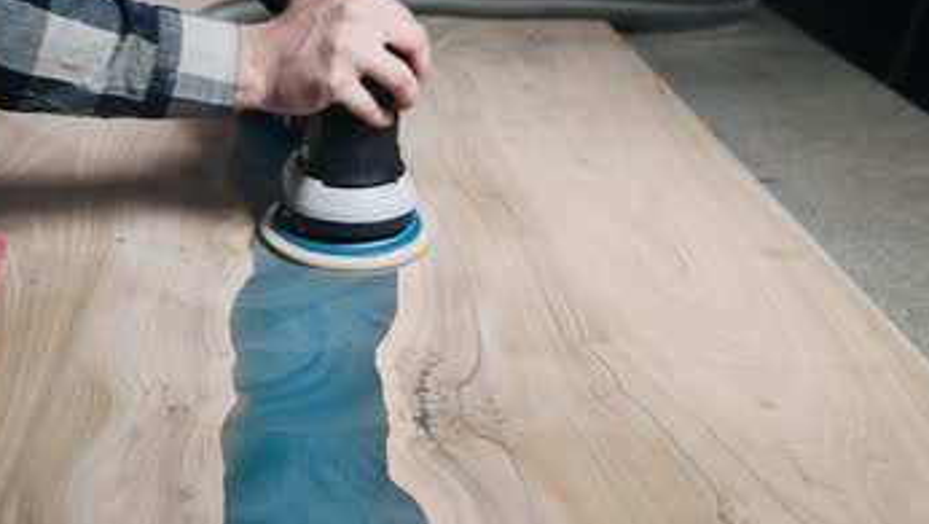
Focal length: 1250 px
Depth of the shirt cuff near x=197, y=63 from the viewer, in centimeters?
110.4 centimeters

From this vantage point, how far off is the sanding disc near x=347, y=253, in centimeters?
114.2 centimeters

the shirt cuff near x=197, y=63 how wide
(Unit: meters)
0.089 meters

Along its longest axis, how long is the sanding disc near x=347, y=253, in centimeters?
15.2 centimeters

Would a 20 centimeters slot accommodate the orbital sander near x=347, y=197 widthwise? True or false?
true

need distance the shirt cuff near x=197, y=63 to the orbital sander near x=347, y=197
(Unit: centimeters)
18.0 centimeters

